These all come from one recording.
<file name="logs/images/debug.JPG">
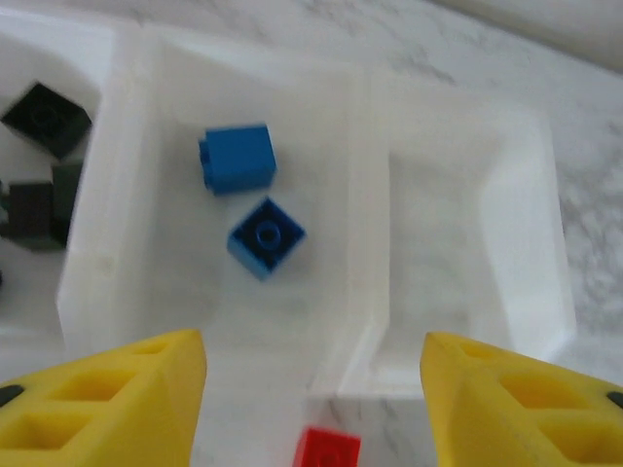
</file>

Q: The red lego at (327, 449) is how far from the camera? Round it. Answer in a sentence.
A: The camera is separated from the red lego at (327, 449) by 8in.
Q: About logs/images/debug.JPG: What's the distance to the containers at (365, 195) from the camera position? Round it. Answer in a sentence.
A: The range from the camera to the containers at (365, 195) is 8in.
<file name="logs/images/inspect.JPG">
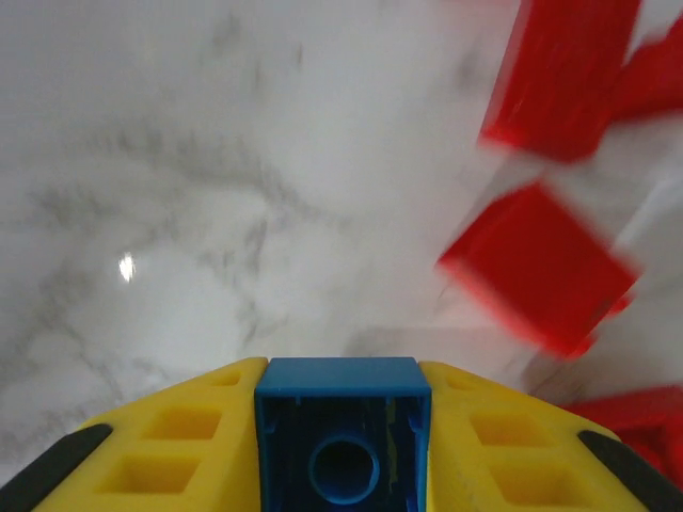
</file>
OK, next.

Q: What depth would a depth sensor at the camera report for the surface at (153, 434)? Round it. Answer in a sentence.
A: The distance between the camera and the surface at (153, 434) comes out to 3in.
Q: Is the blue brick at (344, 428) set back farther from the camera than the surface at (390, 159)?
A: No.
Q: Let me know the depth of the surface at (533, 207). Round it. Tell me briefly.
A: The depth at the surface at (533, 207) is 4in.
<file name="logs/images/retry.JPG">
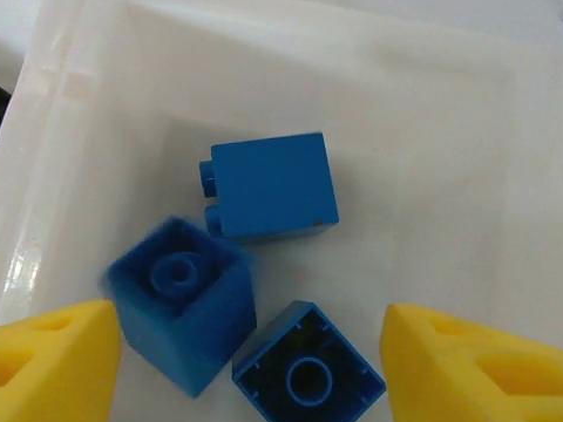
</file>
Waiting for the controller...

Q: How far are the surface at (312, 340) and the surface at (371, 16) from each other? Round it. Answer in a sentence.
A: The 3D distance between the surface at (312, 340) and the surface at (371, 16) comes to 4in.
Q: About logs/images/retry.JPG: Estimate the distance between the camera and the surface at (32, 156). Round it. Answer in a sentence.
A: Along the camera's viewing axis, the surface at (32, 156) is 4in out.
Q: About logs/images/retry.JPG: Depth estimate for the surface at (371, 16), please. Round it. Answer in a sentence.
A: The range from the camera to the surface at (371, 16) is 5in.
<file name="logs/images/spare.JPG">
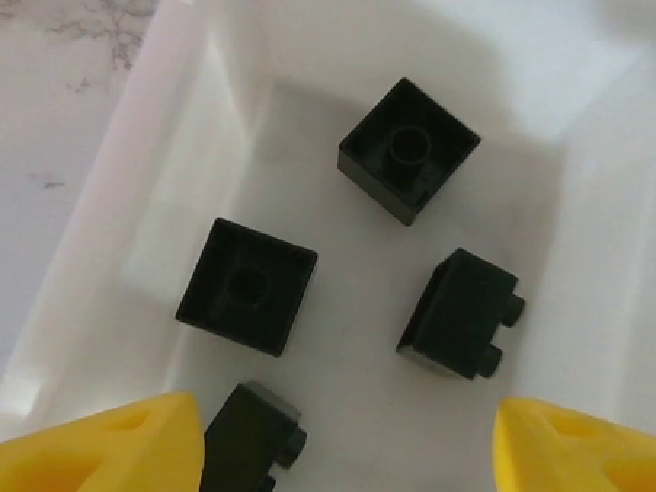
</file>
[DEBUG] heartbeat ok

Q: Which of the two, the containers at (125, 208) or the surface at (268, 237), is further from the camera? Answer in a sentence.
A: Of the two, the containers at (125, 208) and the surface at (268, 237), the farther is the surface at (268, 237).
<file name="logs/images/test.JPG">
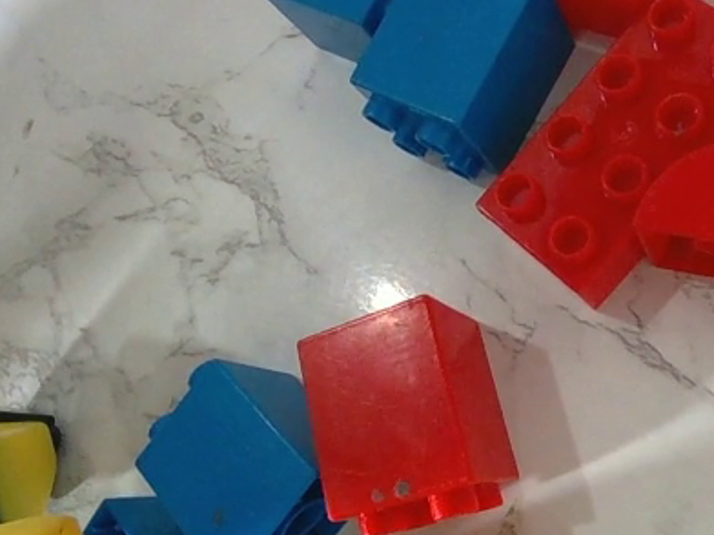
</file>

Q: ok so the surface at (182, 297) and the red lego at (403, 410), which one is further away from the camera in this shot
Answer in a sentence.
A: Seen from the camera, of the surface at (182, 297) and the red lego at (403, 410) the further one is the surface at (182, 297).
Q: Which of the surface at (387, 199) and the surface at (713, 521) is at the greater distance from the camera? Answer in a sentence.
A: Seen from the camera, of the surface at (387, 199) and the surface at (713, 521) the further one is the surface at (387, 199).
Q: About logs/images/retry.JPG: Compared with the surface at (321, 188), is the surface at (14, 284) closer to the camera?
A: Yes.
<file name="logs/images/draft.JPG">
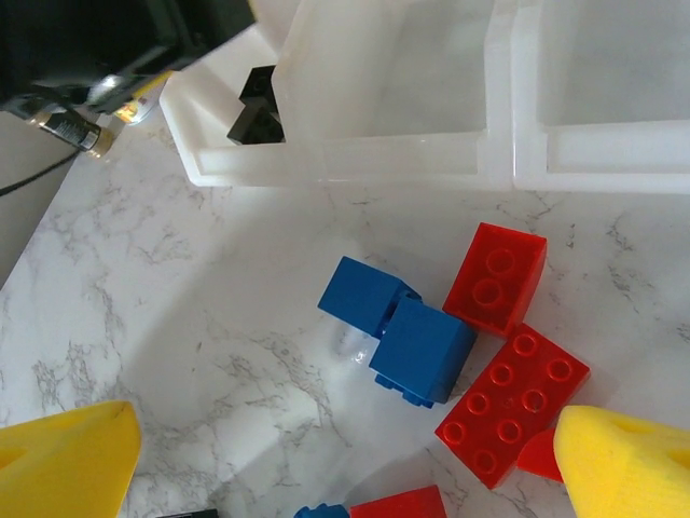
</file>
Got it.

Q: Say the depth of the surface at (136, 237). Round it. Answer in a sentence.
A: The surface at (136, 237) has a depth from the camera of 16in.
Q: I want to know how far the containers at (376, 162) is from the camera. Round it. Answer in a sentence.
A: From the viewpoint of this photo, the containers at (376, 162) are 9in away.
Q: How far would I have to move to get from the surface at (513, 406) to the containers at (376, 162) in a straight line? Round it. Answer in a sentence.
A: As the crow flies, the surface at (513, 406) to the containers at (376, 162) is 5in.
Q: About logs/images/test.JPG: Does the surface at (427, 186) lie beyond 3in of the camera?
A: Yes.
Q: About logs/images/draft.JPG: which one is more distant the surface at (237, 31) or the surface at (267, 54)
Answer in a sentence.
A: Between the surface at (237, 31) and the surface at (267, 54), the object deeper in the scene is the surface at (267, 54).
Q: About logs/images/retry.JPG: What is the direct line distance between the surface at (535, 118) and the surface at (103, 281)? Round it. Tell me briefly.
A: The surface at (535, 118) and the surface at (103, 281) are 5in apart.
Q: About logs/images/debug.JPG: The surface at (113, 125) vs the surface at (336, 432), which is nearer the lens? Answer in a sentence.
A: Between the surface at (113, 125) and the surface at (336, 432), the one that comes first in depth is the surface at (113, 125).
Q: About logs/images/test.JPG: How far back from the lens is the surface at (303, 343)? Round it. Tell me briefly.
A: The surface at (303, 343) lies at roughly 6in from the camera.
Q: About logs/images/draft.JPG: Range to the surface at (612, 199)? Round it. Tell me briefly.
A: The surface at (612, 199) lies at roughly 8in from the camera.
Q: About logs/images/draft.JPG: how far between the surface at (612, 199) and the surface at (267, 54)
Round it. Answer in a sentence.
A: The segment joining the surface at (612, 199) and the surface at (267, 54) has a length of 12in.
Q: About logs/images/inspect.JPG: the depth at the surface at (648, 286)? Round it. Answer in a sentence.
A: In camera coordinates, the surface at (648, 286) has a depth of 6in.
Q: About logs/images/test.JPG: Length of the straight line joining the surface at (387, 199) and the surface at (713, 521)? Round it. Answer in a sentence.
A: The straight-line distance between the surface at (387, 199) and the surface at (713, 521) is 4in.
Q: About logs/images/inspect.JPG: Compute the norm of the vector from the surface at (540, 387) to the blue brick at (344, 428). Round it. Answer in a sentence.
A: The actual distance between the surface at (540, 387) and the blue brick at (344, 428) is close to 4in.
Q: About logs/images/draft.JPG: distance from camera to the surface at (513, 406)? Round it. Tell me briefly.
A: Measured from the camera, the surface at (513, 406) is 7in away.
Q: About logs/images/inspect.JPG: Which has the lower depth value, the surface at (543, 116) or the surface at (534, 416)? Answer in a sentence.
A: Comparing the surface at (543, 116) with the surface at (534, 416), the nearer to the camera is the surface at (534, 416).
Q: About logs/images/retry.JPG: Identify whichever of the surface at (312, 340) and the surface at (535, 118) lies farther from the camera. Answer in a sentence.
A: As for the surface at (312, 340) and the surface at (535, 118), the farther away is the surface at (312, 340).
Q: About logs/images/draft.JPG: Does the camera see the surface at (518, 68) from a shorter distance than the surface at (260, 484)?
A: Yes.
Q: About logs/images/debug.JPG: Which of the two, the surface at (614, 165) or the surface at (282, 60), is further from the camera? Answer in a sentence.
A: Depth comparison of the surface at (614, 165) and the surface at (282, 60): the farther is the surface at (614, 165).
